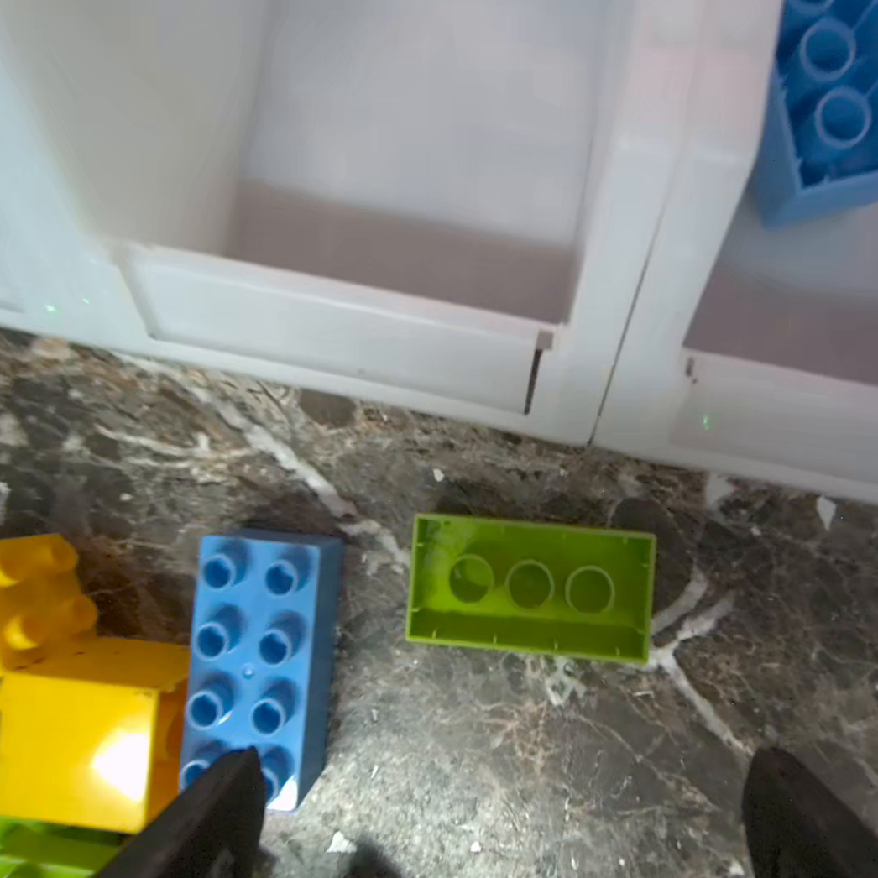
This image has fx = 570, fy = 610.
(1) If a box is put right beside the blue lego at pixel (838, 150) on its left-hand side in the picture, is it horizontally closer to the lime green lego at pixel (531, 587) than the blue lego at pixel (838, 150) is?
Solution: yes
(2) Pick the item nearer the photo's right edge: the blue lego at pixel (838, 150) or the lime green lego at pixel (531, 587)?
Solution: the blue lego
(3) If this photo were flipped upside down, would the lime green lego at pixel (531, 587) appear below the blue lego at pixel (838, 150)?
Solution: no
